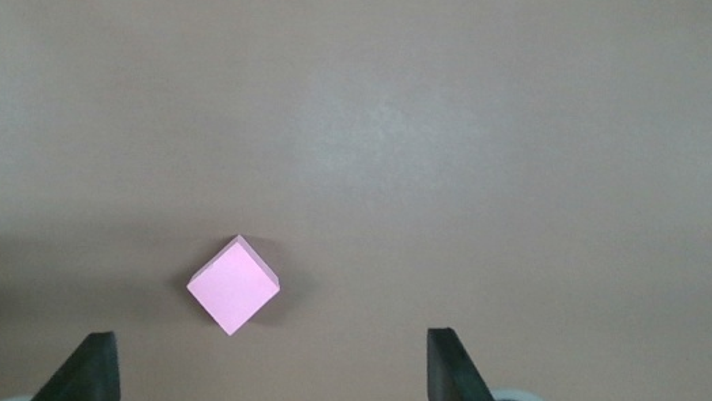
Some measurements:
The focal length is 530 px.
Q: With the gripper opened to 2 inches, will the pink block near (234, 284) fit between the fingers? Return a boolean.
A: false
Q: Tell me the distance from the camera to the pink block near (234, 284). I need it in inches. Digits only.
A: 18.6
